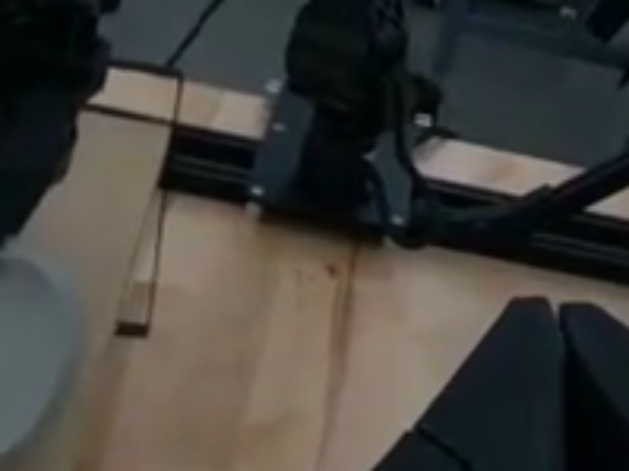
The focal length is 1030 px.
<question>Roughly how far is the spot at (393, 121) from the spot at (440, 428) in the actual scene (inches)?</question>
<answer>28.3</answer>
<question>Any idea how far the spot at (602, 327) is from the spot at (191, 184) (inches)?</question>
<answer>29.4</answer>
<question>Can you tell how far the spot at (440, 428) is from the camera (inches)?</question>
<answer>3.0</answer>
